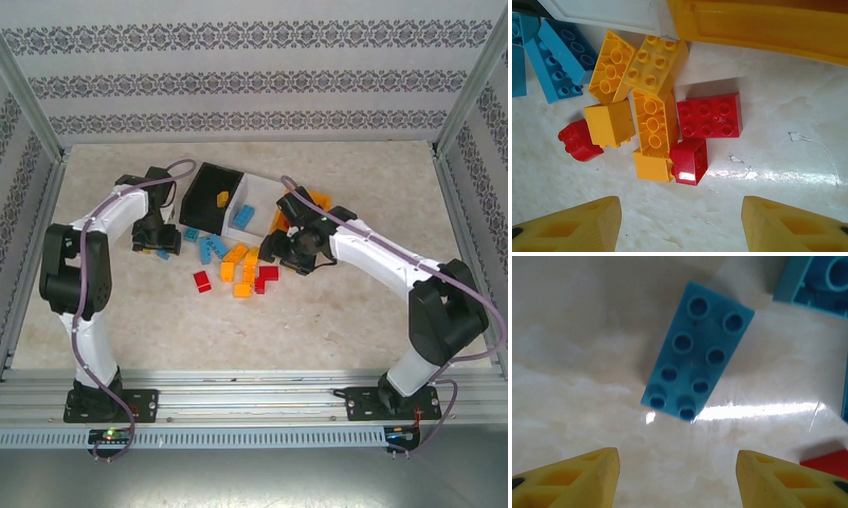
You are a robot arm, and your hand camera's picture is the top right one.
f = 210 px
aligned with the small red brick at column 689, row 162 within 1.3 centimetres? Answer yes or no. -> no
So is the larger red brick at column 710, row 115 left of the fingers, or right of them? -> right
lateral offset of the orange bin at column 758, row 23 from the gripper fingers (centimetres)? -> 4.2 centimetres right
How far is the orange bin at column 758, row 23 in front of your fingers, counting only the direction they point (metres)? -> 0.054 metres
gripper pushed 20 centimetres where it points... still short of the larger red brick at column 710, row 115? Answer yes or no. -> no
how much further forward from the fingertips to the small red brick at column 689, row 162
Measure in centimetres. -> 6.9 centimetres
